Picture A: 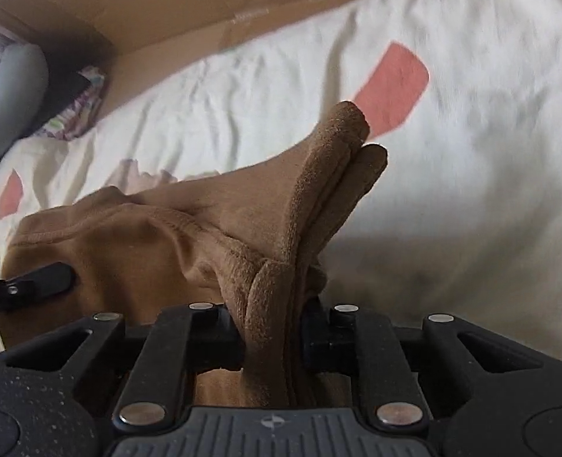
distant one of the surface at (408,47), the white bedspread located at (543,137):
the surface at (408,47)
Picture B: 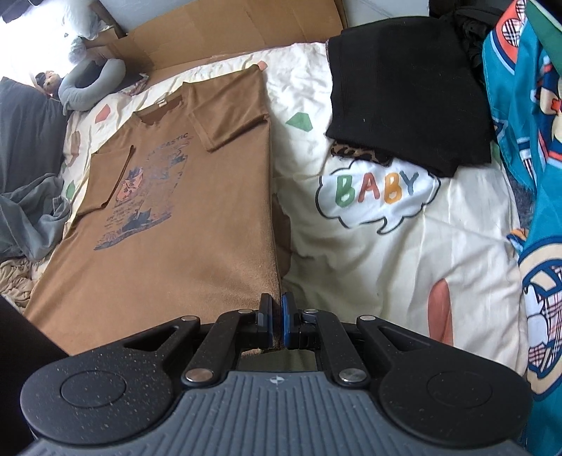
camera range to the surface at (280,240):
35.8 cm
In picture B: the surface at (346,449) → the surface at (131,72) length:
118.0 cm
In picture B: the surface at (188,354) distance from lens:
7.2 cm
